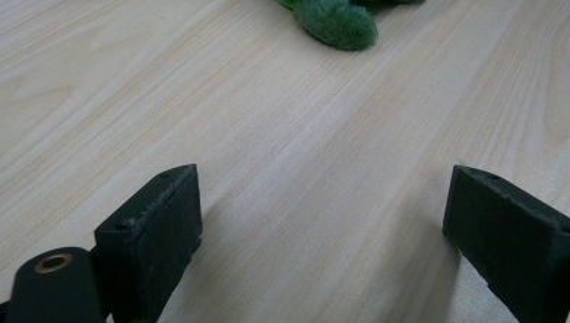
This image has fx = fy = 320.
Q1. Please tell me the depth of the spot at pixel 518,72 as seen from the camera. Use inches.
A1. 5.3

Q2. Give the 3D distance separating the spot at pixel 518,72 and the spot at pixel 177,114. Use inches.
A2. 5.7

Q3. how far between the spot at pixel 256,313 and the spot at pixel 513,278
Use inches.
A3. 2.6

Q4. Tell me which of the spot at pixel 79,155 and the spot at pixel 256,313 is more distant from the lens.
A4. spot at pixel 79,155

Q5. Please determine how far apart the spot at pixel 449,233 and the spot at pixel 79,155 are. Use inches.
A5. 5.2

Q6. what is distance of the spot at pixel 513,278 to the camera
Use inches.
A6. 2.5

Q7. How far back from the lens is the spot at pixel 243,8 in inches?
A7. 6.2

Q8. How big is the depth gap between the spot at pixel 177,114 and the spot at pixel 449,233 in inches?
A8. 1.2

